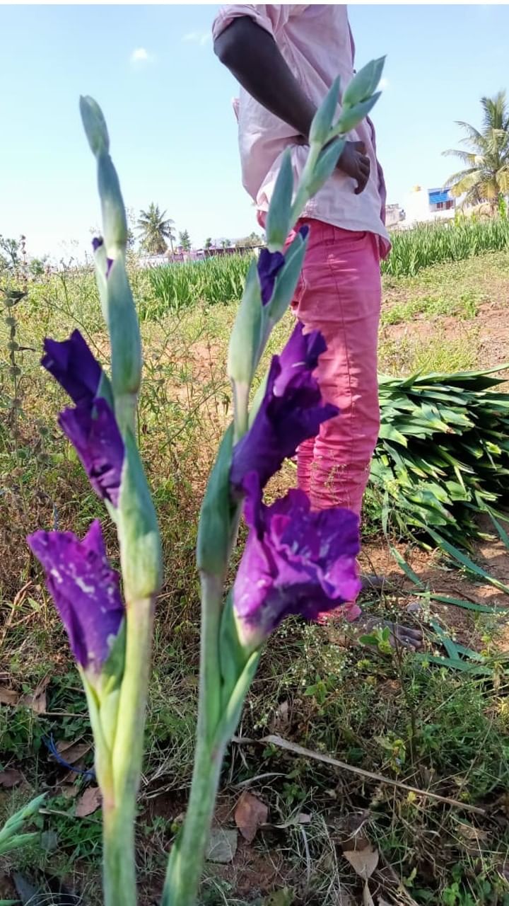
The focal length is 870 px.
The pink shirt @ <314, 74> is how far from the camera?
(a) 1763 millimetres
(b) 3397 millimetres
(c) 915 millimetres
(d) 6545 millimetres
a
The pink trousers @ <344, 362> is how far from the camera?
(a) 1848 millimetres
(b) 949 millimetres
a
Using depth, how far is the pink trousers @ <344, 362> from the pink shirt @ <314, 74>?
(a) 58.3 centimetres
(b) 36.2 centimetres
a
